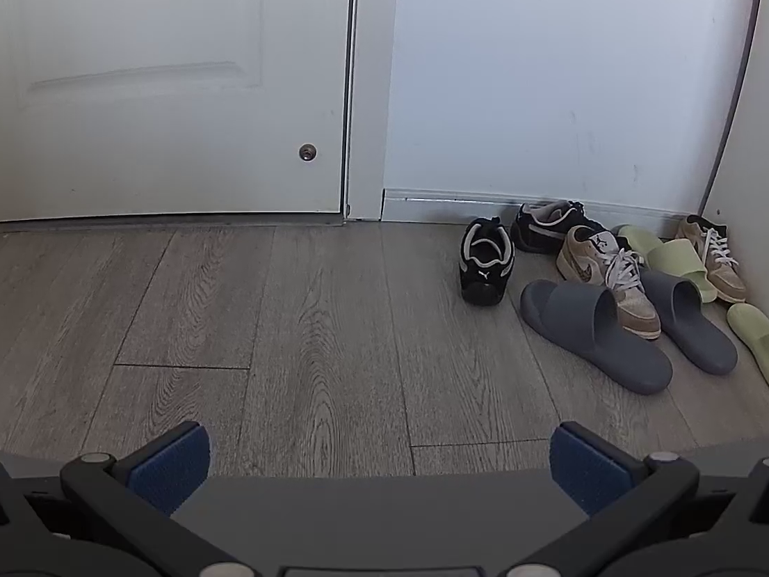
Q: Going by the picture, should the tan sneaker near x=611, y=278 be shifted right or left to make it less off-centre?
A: Left.
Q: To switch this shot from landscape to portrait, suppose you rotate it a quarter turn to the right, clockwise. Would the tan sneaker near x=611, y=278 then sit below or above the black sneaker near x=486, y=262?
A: Below.
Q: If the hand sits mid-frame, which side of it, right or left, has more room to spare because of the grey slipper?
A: Left.
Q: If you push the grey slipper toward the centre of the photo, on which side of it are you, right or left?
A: Right.
